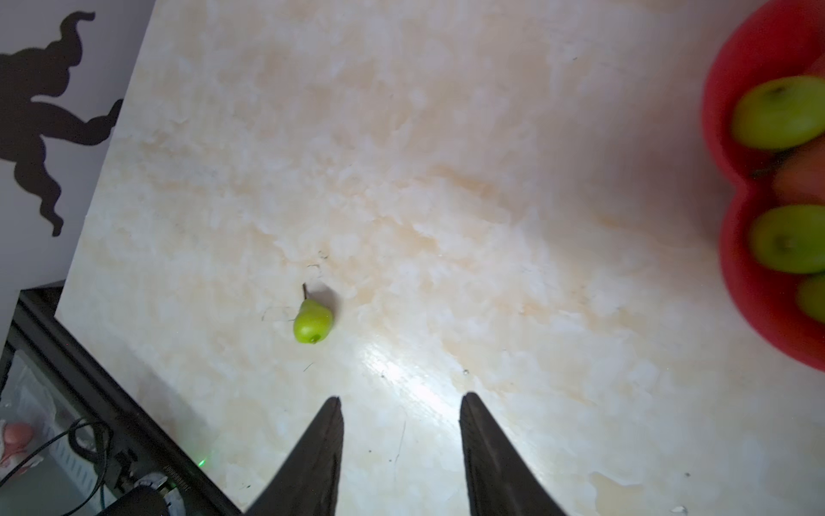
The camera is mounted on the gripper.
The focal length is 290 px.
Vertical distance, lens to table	22 cm.
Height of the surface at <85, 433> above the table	3 cm.
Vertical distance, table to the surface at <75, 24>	2 cm.
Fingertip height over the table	13 cm.
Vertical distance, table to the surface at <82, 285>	0 cm.
